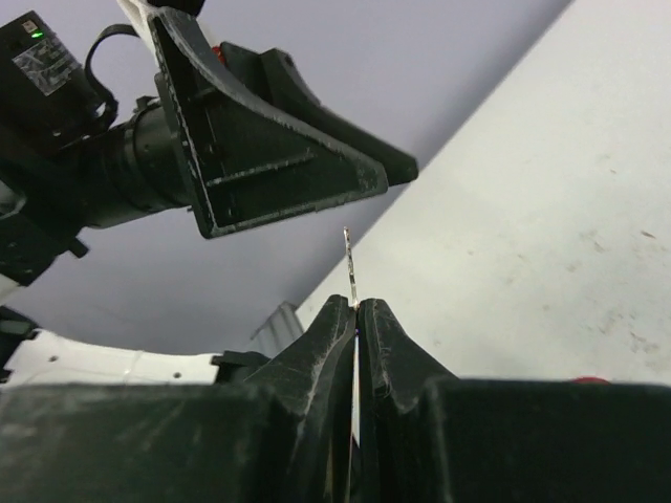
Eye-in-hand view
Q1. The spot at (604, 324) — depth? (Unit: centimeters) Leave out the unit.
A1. 37.2

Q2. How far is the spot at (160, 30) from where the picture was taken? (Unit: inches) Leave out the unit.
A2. 7.9

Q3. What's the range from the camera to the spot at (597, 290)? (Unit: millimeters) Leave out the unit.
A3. 395

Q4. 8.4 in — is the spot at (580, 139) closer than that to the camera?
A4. no

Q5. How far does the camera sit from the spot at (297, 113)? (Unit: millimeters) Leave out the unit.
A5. 280

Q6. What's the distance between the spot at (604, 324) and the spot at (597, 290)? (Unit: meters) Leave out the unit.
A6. 0.036

